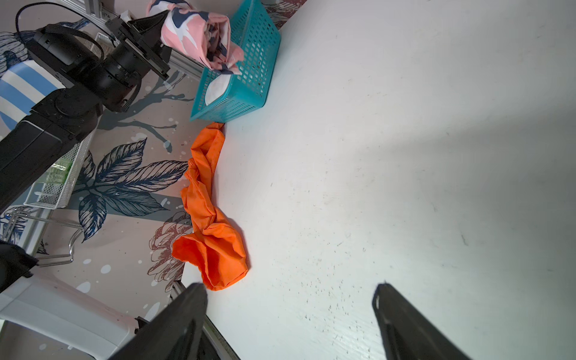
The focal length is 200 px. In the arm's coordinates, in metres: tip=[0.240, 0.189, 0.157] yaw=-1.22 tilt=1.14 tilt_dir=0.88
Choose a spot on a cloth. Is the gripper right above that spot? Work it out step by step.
Cloth: at (213, 248)
Spot straight below the gripper: (409, 289)
Offset right in the picture ≈ -0.382 m
Offset up in the picture ≈ 0.065 m
Picture right, in the arm's axes = (cos(yaw), sin(yaw)) = (cos(-1.22), sin(-1.22)) = (0.344, -0.939)
Picture up, in the arm's axes = (-sin(yaw), cos(yaw)) = (0.939, 0.344)
Move = offset right × picture right + offset up × picture up = -0.382 × (0.344, -0.939) + 0.065 × (0.939, 0.344) = (-0.070, 0.381) m
Target = tip + move = (0.240, 0.189) + (-0.070, 0.381) = (0.170, 0.570) m
Distance to move = √((-0.070)² + 0.381²) = 0.387 m
Lined up (within 0.02 m)? 0.387 ≥ 0.02, so no
